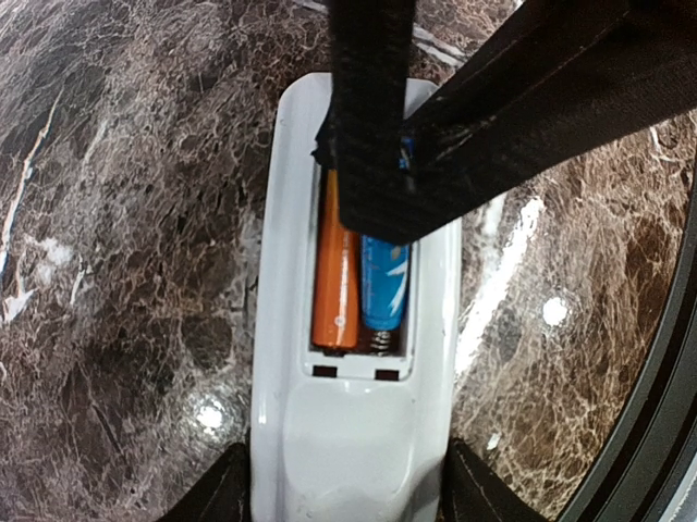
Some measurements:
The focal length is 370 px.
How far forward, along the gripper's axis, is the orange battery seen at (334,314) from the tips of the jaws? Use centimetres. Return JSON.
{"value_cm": 0.7}
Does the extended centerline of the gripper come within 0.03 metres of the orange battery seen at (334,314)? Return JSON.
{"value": false}
